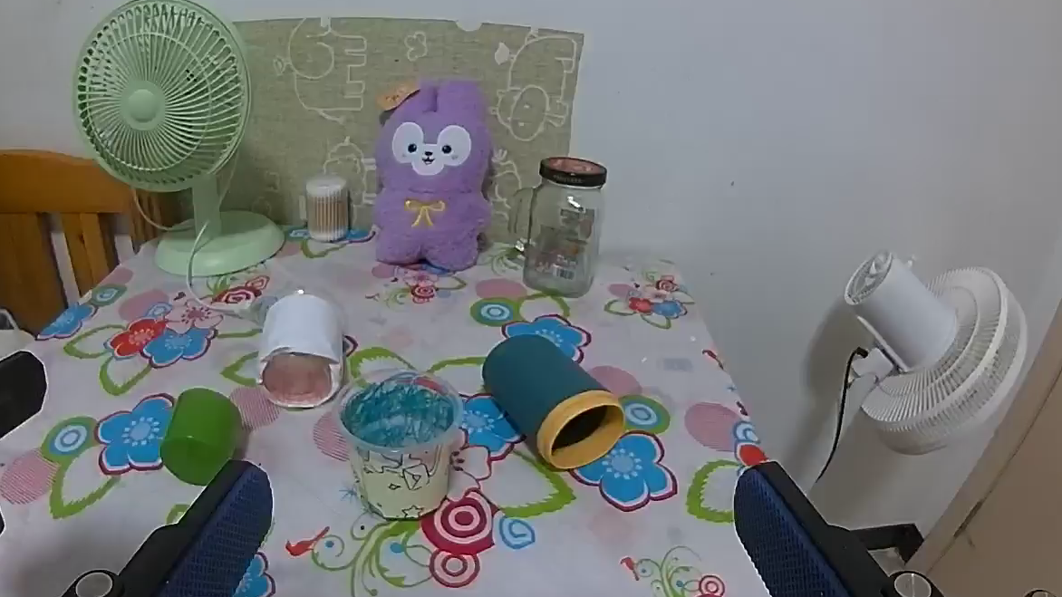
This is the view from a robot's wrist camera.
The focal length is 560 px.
Would a right-to-left scan of this photo reach the teal cup at 552,401 before the white-sleeved cup at 298,347?
A. yes
B. no
A
Sweeping your eyes across the image from left to right, which do you reach first, the teal cup at 552,401 or the white-sleeved cup at 298,347?
A. the white-sleeved cup
B. the teal cup
A
